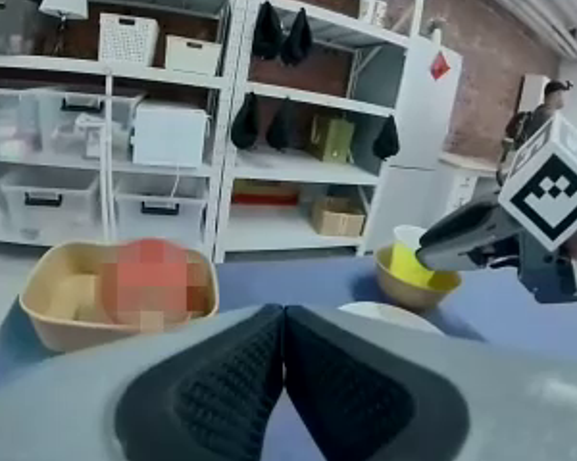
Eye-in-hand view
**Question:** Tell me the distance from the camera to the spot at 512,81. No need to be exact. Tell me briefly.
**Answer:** The spot at 512,81 sits about 9 feet away.

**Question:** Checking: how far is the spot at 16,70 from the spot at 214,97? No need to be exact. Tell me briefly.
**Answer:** Approximately 4 feet.

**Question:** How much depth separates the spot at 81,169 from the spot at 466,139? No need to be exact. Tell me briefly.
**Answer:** The gap is 5 feet.

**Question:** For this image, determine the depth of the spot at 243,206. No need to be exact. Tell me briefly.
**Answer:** I'd estimate 7 feet.

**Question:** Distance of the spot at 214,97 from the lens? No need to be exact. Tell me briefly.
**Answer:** It's roughly 5 feet from the lens.

